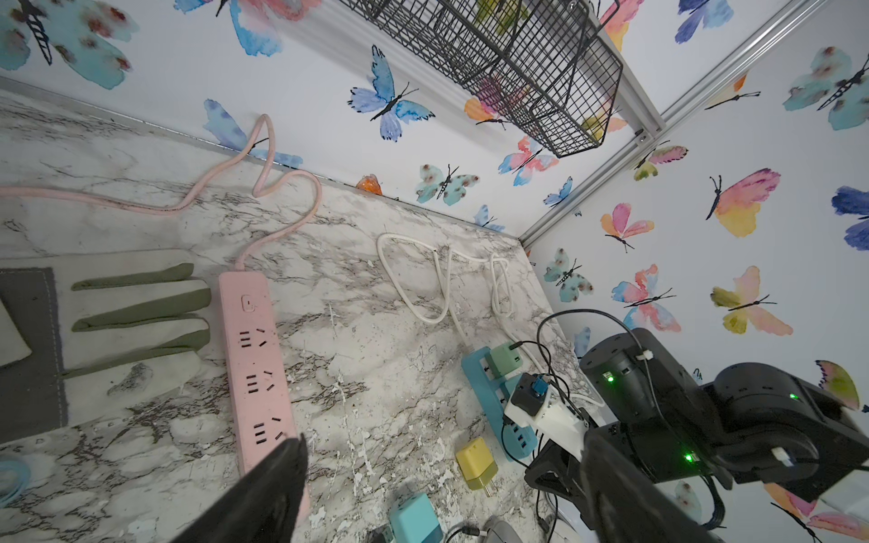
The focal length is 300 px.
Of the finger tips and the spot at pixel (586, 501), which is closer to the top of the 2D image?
The finger tips.
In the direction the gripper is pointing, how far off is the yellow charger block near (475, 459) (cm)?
Around 18.8 cm.
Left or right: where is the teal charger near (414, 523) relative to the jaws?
Left.
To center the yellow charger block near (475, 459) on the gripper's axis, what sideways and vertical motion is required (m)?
Right: 0.047 m, then down: 0.284 m.
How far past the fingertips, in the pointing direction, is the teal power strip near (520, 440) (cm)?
Around 24.0 cm.
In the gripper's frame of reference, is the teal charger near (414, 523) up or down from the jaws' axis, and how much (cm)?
Down: 25.9 cm.
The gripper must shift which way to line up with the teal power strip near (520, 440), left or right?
Right.
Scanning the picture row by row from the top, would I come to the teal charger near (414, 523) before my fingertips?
No.
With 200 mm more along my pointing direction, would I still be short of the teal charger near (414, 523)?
No.
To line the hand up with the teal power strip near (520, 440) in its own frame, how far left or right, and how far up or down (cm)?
Right: 12.2 cm, then down: 31.9 cm.
